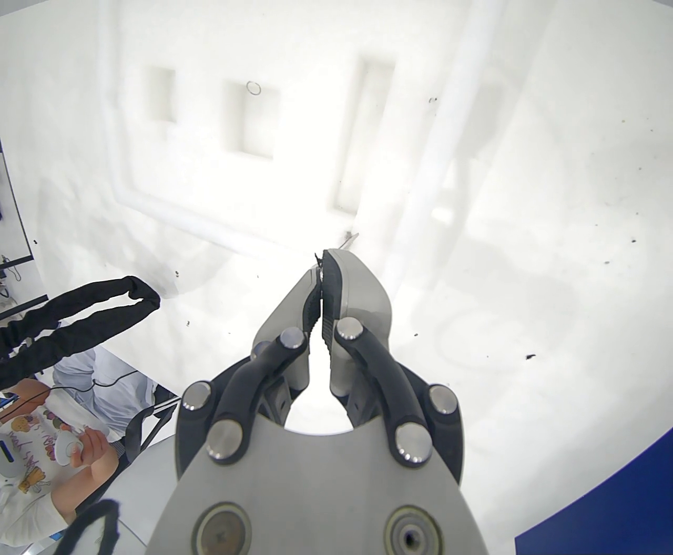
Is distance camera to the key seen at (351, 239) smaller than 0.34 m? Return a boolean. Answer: True
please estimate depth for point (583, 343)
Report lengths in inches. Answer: It's roughly 7.1 in from the lens.
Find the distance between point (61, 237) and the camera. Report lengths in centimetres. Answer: Roughly 42.1 cm.
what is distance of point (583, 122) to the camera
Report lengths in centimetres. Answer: Its depth is about 13.7 cm.
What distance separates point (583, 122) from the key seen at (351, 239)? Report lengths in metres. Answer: 0.160 m or so.
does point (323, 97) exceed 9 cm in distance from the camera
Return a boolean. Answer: True
